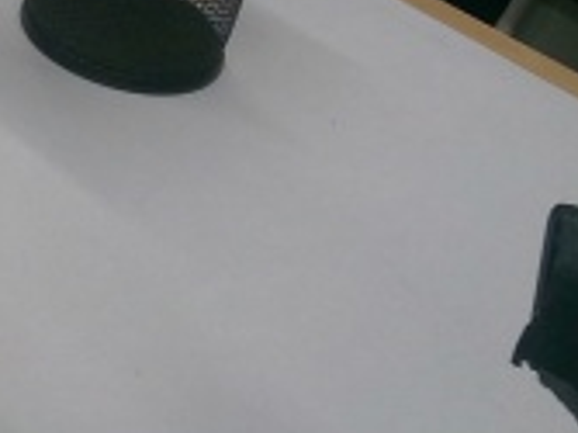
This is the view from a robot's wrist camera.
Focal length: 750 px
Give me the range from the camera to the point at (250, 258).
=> Approximately 22.4 centimeters
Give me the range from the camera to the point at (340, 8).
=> Approximately 40.1 centimeters
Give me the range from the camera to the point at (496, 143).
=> Approximately 33.9 centimeters
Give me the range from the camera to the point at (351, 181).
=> Approximately 27.5 centimeters
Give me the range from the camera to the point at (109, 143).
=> Approximately 23.9 centimeters
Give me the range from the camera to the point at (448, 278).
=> Approximately 25.2 centimeters
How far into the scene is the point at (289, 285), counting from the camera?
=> Approximately 22.1 centimeters
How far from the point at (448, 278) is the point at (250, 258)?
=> Approximately 6.8 centimeters
